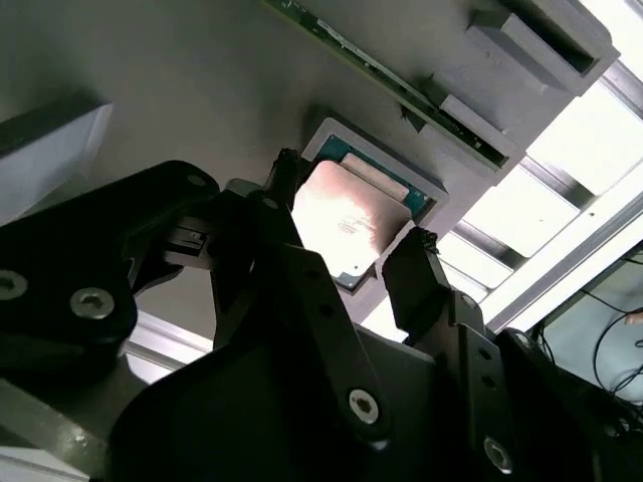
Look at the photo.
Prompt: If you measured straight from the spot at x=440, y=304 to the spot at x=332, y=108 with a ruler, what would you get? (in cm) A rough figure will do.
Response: approximately 8 cm

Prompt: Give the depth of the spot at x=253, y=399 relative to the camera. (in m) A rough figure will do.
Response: approximately 0.06 m

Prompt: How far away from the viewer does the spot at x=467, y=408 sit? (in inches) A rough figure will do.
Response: approximately 3 in

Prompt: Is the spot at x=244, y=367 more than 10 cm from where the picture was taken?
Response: no

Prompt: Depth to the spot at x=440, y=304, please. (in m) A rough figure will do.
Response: approximately 0.12 m

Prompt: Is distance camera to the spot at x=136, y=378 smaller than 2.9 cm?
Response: no

